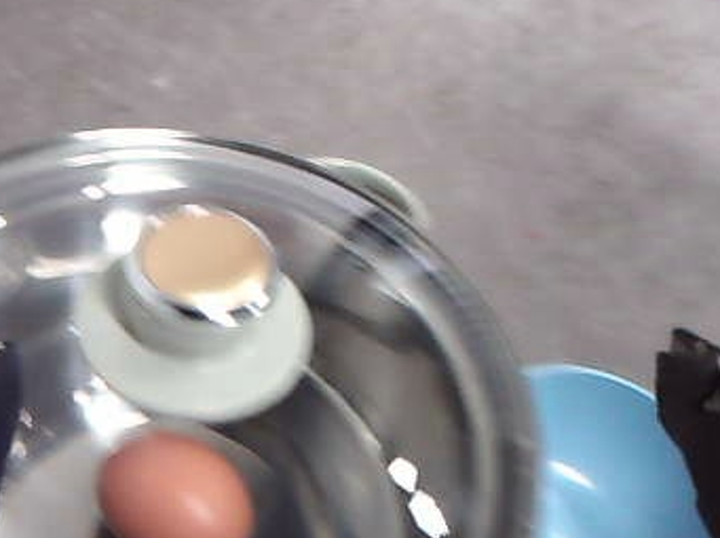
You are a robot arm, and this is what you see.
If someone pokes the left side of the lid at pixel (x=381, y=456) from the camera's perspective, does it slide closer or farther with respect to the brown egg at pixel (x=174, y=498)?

farther

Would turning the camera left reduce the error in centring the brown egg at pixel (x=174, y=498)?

yes

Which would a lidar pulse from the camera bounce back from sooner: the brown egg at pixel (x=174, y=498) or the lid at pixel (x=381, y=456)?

the brown egg

